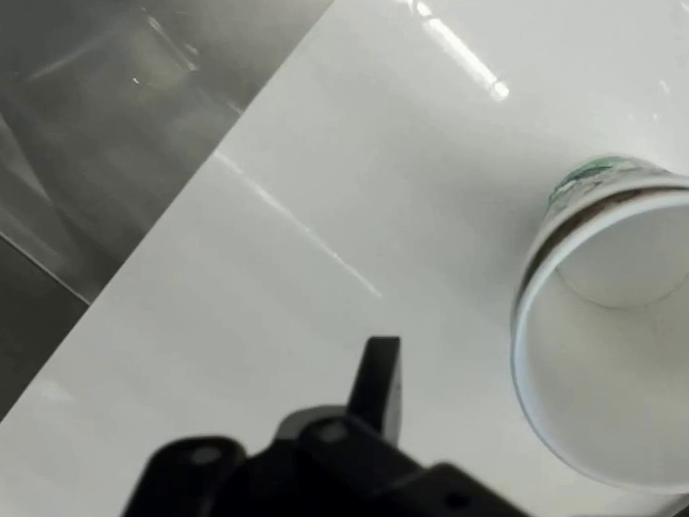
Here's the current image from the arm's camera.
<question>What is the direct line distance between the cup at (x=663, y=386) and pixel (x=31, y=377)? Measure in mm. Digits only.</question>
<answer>401</answer>
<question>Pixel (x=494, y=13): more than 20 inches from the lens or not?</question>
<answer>nope</answer>
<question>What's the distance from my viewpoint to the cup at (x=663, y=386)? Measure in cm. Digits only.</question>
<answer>24.2</answer>
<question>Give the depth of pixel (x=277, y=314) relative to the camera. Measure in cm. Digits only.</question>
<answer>36.1</answer>
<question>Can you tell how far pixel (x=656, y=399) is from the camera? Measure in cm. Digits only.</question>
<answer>23.8</answer>
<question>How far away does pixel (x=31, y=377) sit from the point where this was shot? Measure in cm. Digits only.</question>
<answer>49.0</answer>
